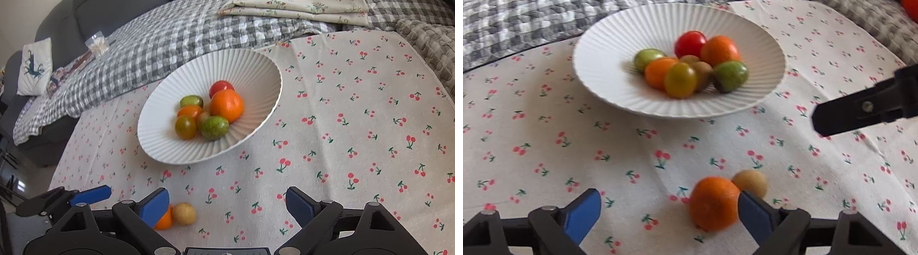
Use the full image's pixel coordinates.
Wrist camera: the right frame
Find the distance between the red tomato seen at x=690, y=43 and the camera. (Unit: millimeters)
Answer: The red tomato seen at x=690, y=43 sits about 281 mm away.
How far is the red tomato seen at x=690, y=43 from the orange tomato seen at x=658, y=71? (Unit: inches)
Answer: The distance is about 2 in.
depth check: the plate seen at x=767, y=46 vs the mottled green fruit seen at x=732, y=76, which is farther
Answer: The plate, it's more distant.
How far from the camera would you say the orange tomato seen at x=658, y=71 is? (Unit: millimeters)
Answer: Roughly 250 mm from the viewpoint.
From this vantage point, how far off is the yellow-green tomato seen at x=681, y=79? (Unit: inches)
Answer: 9 in or so.
